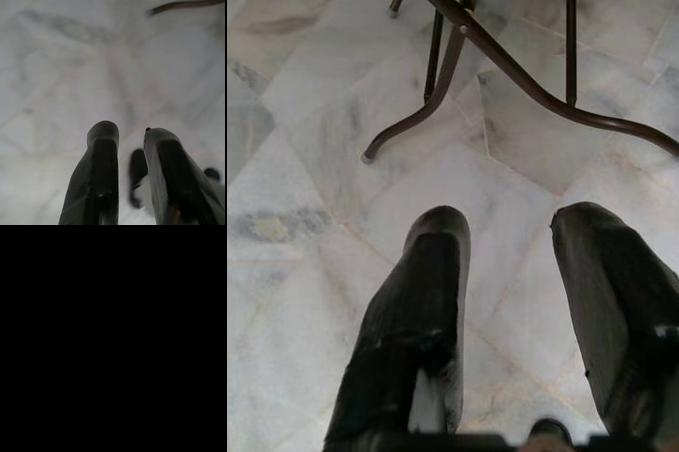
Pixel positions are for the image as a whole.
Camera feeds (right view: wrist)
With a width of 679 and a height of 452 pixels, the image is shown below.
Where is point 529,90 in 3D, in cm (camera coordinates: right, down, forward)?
(11.7, -20.7, 57.0)

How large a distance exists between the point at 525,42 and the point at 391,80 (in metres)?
0.331

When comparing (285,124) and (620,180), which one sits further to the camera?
(285,124)

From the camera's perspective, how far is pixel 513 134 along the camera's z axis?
2.613ft

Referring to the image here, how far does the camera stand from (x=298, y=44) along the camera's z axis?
106.6cm

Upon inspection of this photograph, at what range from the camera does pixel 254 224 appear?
930 mm

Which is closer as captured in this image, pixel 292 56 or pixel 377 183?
pixel 377 183

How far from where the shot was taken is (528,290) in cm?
68.8

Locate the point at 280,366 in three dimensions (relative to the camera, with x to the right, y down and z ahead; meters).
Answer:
(-0.362, 0.295, 0.801)

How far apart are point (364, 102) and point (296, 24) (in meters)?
0.398

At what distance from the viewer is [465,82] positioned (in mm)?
869

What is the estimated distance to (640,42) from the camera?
78.7 centimetres

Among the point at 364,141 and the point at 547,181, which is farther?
the point at 364,141

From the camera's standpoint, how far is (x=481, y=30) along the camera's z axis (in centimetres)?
48.5

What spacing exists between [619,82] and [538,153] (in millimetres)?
226

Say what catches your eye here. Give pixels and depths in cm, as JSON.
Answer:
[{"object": "table legs", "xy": [518, 79], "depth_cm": 55.3}]

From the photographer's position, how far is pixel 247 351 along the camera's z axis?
836 millimetres

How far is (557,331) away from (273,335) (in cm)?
59.7
